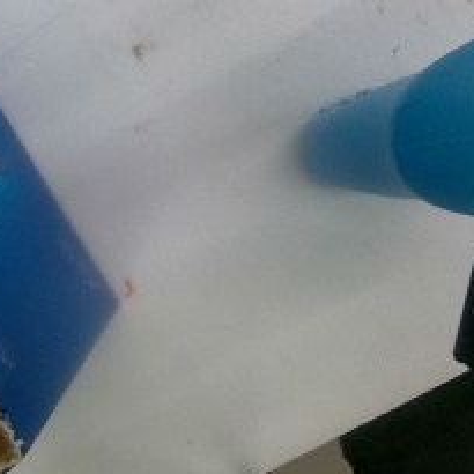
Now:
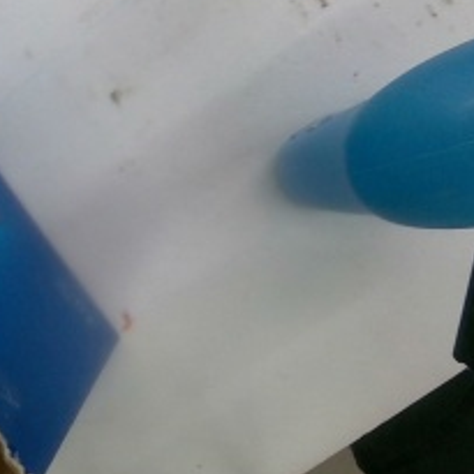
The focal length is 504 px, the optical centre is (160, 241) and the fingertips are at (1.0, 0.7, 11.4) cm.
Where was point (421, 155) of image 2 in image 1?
out of view
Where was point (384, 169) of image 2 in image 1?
[436, 147]
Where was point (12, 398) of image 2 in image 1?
[6, 357]
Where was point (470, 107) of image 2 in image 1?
out of view
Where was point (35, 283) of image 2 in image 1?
[38, 239]
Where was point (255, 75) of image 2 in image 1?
[288, 40]
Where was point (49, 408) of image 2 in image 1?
[44, 369]
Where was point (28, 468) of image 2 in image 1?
[18, 432]
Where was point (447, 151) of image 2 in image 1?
out of view
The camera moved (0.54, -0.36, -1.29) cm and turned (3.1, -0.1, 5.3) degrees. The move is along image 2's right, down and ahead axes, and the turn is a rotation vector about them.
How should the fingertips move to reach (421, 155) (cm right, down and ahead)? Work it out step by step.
Match in image 1: out of view, so can't triangulate
Depth ≈ 13.6 cm
Right of the camera = (x − centre x) × depth / focal length = (421 − 160) × 13.6 / 504 = 7.0 cm
Down from the camera = (y − centre y) × depth / focal length = (155 − 241) × 13.6 / 504 = -2.3 cm
From the fingertips = (right, down, depth) − fingertips = (7.0, -2.3, 13.6) − (1.0, 0.7, 11.4) = (6.0, -3.0, 2.2) cm
Between the fingers? no
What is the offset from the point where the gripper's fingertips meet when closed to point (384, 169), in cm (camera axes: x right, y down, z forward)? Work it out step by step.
Match in image 1: (436, 147)
Lens distortion: small
With the camera's turn undone = (436, 147) rotated by (-3.1, 0.1, -5.3) degrees = (426, 150)
Shift in x = 426 − 384 = 42 px
Pixels from centre = 426 − 160 = 266 px
Depth = (focal length × move right − pixels from centre × move ahead) / shift = (504 × 0.54 − 266 × (-1.29)) / 42 = (272.16 − (-343.14)) / 42 = 615.3 / 42 = 14.6 cm
Right of the camera = (x − centre x) × depth / focal length = (384 − 160) × 14.6 / 504 = 6.5 cm
Down from the camera = (y − centre y) × depth / focal length = (169 − 241) × 14.6 / 504 = -2.1 cm
From the fingertips = (right, down, depth) − fingertips = (6.5, -2.1, 14.6) − (1.0, 0.7, 11.4) = (5.5, -2.8, 3.2) cm
Between the fingers? no
